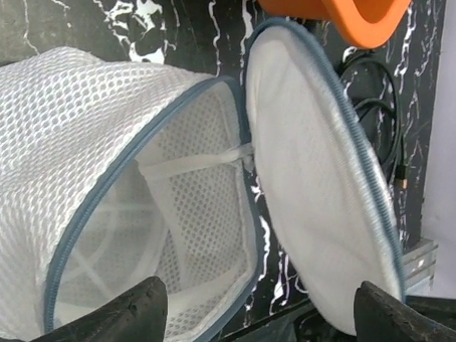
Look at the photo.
Measured along the approach axis, the fingertips are short of the laundry bag at (67, 181) by 3.5 cm.
The approach-axis offset between the TCP and the orange bin at (375, 24) is 22.7 cm.
In the left-right direction, the laundry bag at (67, 181) is displaced from the claw by 7.0 cm to the left.
The horizontal offset in the image from the tool tip to the orange bin at (375, 24) is 8.0 cm to the right.
